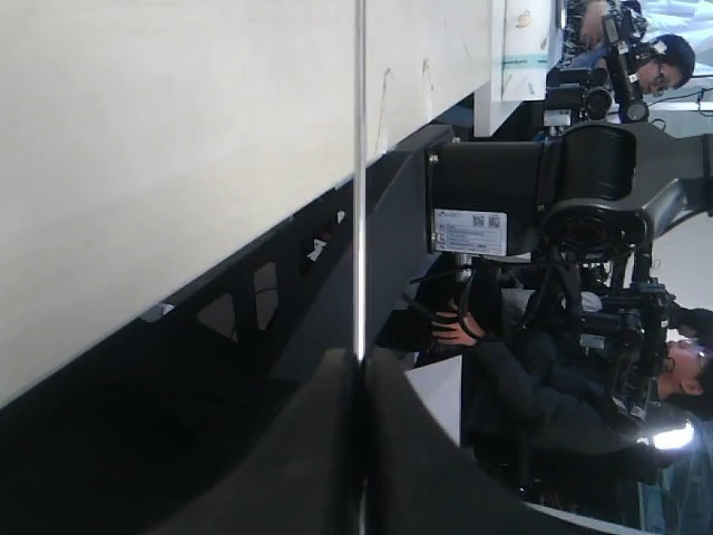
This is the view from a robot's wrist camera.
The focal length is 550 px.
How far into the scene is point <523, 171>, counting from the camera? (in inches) I'd estimate 16.7in.
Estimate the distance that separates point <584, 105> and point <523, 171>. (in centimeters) About 98.5cm.
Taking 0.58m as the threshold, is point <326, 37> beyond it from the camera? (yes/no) No.
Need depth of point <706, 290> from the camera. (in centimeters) Close to 216.6cm.
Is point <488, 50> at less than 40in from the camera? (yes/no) Yes.
